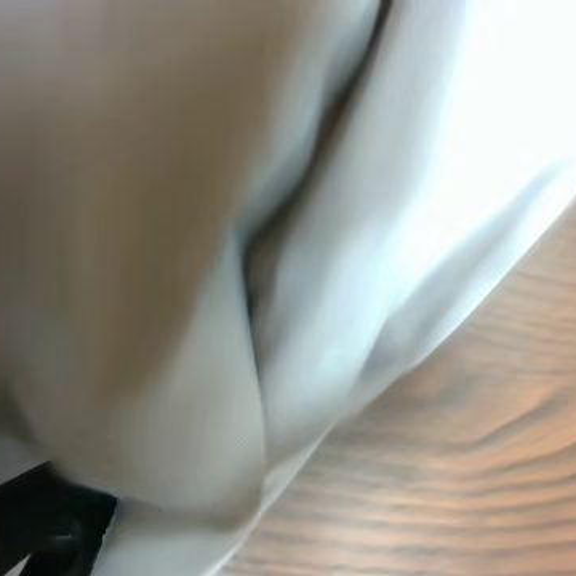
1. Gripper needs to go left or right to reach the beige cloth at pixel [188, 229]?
left
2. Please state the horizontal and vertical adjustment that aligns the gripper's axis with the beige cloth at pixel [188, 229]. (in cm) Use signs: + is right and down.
[-4.0, -3.2]
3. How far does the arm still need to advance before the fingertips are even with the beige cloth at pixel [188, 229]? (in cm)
4.2
